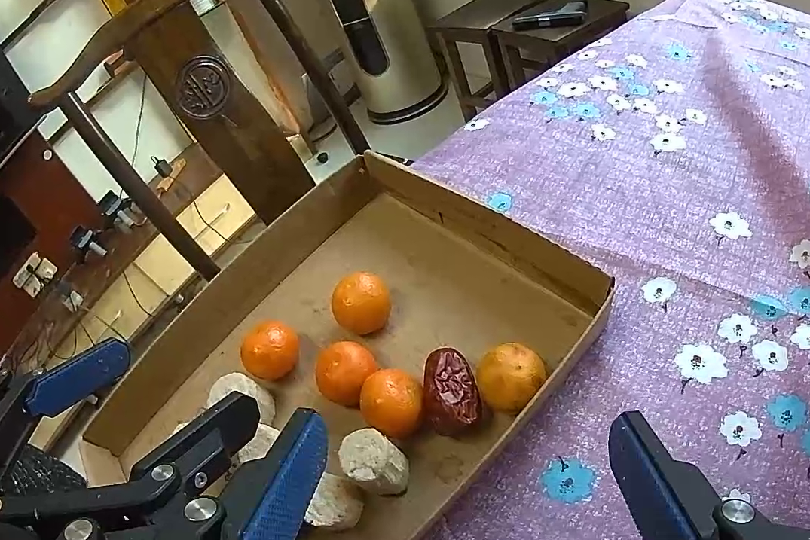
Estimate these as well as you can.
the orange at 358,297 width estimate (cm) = 3
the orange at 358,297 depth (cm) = 25
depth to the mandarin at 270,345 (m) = 0.24
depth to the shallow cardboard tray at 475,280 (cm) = 28
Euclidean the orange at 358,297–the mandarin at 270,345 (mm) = 58
